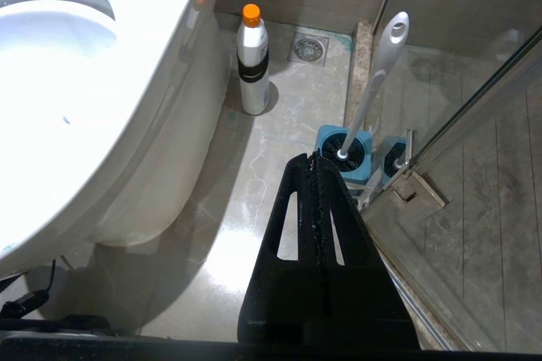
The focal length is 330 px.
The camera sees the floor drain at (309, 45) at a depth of 0.918m.
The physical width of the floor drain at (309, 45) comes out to 0.097m.
